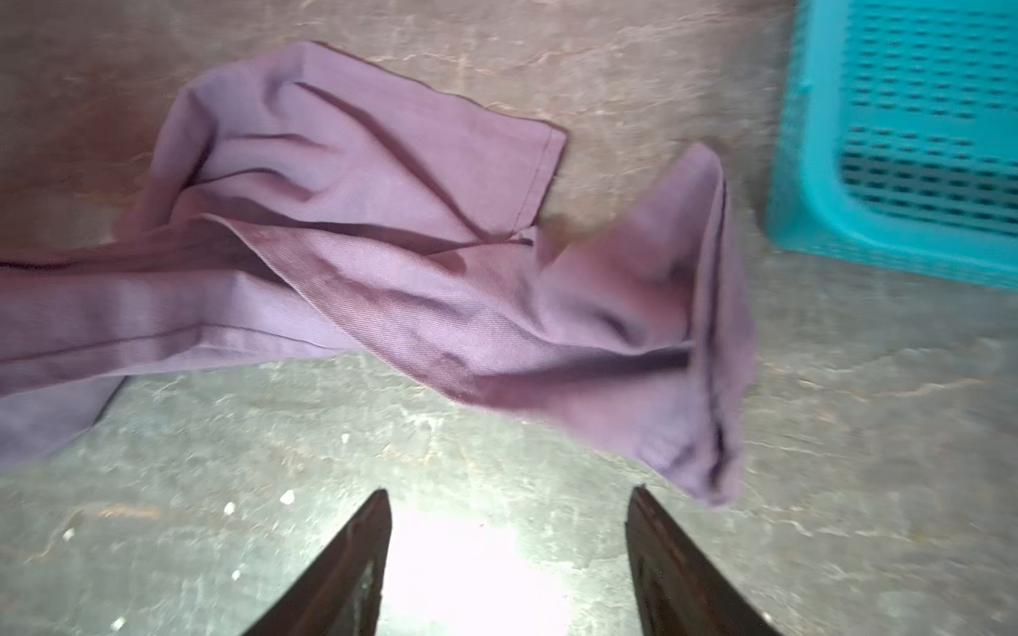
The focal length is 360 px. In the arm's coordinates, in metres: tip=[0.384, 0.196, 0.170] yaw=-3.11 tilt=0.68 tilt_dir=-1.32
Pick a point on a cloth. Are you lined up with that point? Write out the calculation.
Cloth: at (415, 200)
Going straight down, the gripper lands at: (545, 438)
Offset right in the image ~ -0.100 m
Offset up in the image ~ 0.169 m
Image right, in the arm's axes = (cos(yaw), sin(yaw)) = (cos(-3.11), sin(-3.11)) = (-1.000, -0.032)
Image up, in the arm's axes = (-sin(yaw), cos(yaw)) = (0.032, -1.000)
Move = offset right * image right + offset up * image up = -0.100 * (-1.000, -0.032) + 0.169 * (0.032, -1.000) = (0.105, -0.166) m
Goal = tip + move = (0.384, 0.196) + (0.105, -0.166) = (0.489, 0.030) m
Length of the move = sqrt(0.105**2 + (-0.166)**2) = 0.196 m
Lined up (within 0.02 m)? 0.196 >= 0.02, so no
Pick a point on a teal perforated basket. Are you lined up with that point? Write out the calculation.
Teal perforated basket: at (896, 175)
Going straight down, the gripper lands at: (545, 438)
Offset right in the image ~ 0.236 m
Offset up in the image ~ 0.164 m
Image right, in the arm's axes = (cos(yaw), sin(yaw)) = (cos(-3.11), sin(-3.11)) = (-1.000, -0.032)
Image up, in the arm's axes = (-sin(yaw), cos(yaw)) = (0.032, -1.000)
Move = offset right * image right + offset up * image up = 0.236 * (-1.000, -0.032) + 0.164 * (0.032, -1.000) = (-0.231, -0.172) m
Goal = tip + move = (0.384, 0.196) + (-0.231, -0.172) = (0.153, 0.024) m
Length of the move = sqrt((-0.231)**2 + (-0.172)**2) = 0.288 m
Lined up (within 0.02 m)? 0.288 >= 0.02, so no
